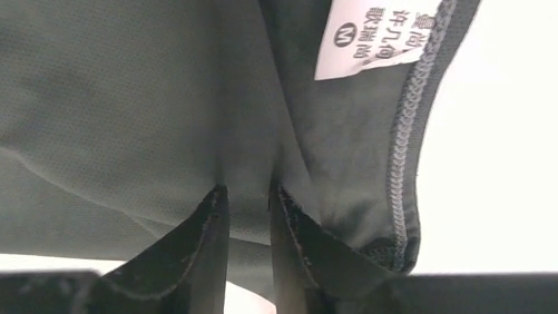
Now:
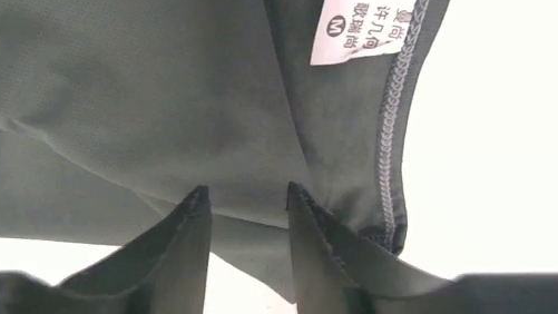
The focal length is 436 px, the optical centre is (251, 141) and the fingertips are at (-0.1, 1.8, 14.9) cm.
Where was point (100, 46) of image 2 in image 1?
[73, 57]
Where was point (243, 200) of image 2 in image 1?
[244, 221]
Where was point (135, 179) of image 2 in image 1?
[123, 200]
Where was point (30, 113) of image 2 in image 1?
[0, 131]
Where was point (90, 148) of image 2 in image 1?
[71, 168]
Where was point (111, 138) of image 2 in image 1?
[93, 157]
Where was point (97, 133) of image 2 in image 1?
[76, 152]
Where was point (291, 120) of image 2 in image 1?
[292, 133]
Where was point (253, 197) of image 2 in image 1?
[251, 215]
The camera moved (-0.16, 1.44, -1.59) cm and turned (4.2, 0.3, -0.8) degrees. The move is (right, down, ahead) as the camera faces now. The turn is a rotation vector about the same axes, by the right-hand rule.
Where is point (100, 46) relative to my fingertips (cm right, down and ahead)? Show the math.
In image 1: (73, 57)
Lens distortion: small
Without the rotation = (73, 57) rotated by (-4.2, -0.3, 0.8) degrees = (73, 87)
Parallax in y = 87 - 46 = 41 px
Pixels from centre = 87 - 141 = -54 px
Depth = (focal length * move down - pixels from centre * move ahead) / parallax = (436 * 1.44 - (-54) * (-1.59)) / 41 = (627.84 - 85.86) / 41 = 541.98 / 41 = 13.2 cm
Right of the camera = (x - centre x) * depth / focal length = (100 - 251) * 13.2 / 436 = -4.6 cm
Down from the camera = (y - centre y) * depth / focal length = (46 - 141) * 13.2 / 436 = -2.9 cm
Offset = (right, down, depth) - fingertips = (-4.6, -2.9, 13.2) - (-0.1, 1.8, 14.9) = (-4.5, -4.7, -1.7) cm
Between the fingers? no
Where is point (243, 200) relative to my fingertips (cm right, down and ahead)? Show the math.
In image 1: (244, 221)
Lens distortion: small
Without the rotation = (244, 221) rotated by (-4.2, -0.3, 0.8) degrees = (240, 254)
Parallax in y = 254 - 200 = 54 px
Pixels from centre = 254 - 141 = 113 px
Depth = (focal length * move down - pixels from centre * move ahead) / parallax = (436 * 1.44 - 113 * (-1.59)) / 54 = (627.84 - (-179.67)) / 54 = 807.51 / 54 = 15.0 cm
Right of the camera = (x - centre x) * depth / focal length = (243 - 251) * 15.0 / 436 = -0.3 cm
Down from the camera = (y - centre y) * depth / focal length = (200 - 141) * 15.0 / 436 = 2.0 cm
Offset = (right, down, depth) - fingertips = (-0.3, 2.0, 15.0) - (-0.1, 1.8, 14.9) = (-0.2, 0.2, 0.1) cm
Between the fingers? yes
